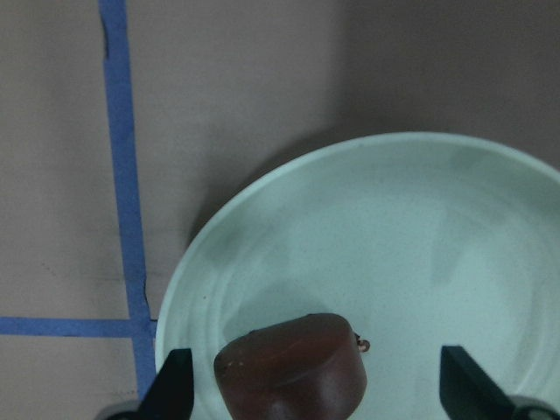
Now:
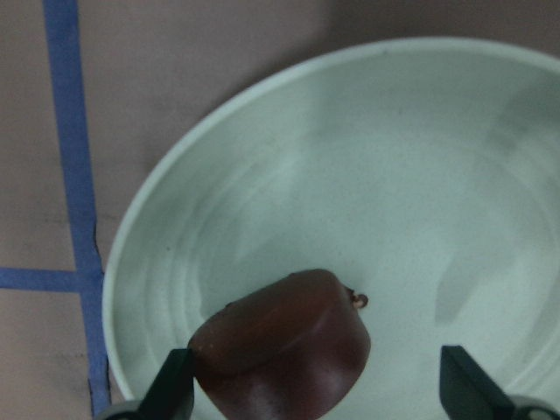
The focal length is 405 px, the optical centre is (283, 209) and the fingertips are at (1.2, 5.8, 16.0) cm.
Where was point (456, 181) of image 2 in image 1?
[433, 231]
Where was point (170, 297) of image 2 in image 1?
[206, 337]
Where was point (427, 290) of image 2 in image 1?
[420, 323]
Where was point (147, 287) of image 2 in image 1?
[188, 330]
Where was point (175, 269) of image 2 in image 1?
[210, 314]
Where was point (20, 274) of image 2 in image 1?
[84, 324]
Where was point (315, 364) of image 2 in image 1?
[328, 390]
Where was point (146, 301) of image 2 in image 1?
[188, 342]
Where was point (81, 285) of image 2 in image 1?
[133, 331]
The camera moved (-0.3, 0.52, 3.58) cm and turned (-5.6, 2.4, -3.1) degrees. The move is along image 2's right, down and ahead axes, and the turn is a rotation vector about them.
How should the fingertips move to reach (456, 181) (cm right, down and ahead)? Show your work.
Same point in image 1: (433, 231)
Lens distortion: small
Corrected for the turn = (433, 231) rotated by (5.6, -2.4, 3.1) degrees = (413, 199)
Parallax in x = 413 - 456 = -43 px
Pixels from centre = 413 - 283 = 130 px
Depth = (focal length · move right - pixels from centre · move ahead) / parallax = (405 · (-0.3) - 130 · 3.58) / (-43) = (-121.5 - 465.4) / (-43) = -586.9 / (-43) = 13.6 cm
Right of the camera = (x - centre x) · depth / focal length = (456 - 283) · 13.6 / 405 = 5.8 cm
Down from the camera = (y - centre y) · depth / focal length = (181 - 209) · 13.6 / 405 = -0.9 cm
From the fingertips = (right, down, depth) - fingertips = (5.8, -0.9, 13.6) - (1.2, 5.8, 16.0) = (4.6, -6.7, -2.4) cm
Would closing now pinch that exact spot? no
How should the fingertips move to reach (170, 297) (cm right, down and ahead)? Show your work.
Same point in image 1: (206, 337)
Lens distortion: small
Corrected for the turn = (206, 337) rotated by (5.6, -2.4, 3.1) degrees = (185, 291)
Parallax in x = 185 - 170 = 15 px
Pixels from centre = 185 - 283 = -98 px
Depth = (focal length · move right - pixels from centre · move ahead) / parallax = (405 · (-0.3) - (-98) · 3.58) / 15 = (-121.5 - (-350.84)) / 15 = 229.34 / 15 = 15.3 cm
Right of the camera = (x - centre x) · depth / focal length = (170 - 283) · 15.3 / 405 = -4.3 cm
Down from the camera = (y - centre y) · depth / focal length = (297 - 209) · 15.3 / 405 = 3.3 cm
From the fingertips = (right, down, depth) - fingertips = (-4.3, 3.3, 15.3) - (1.2, 5.8, 16.0) = (-5.5, -2.5, -0.7) cm
Would closing now pinch that exact spot? no
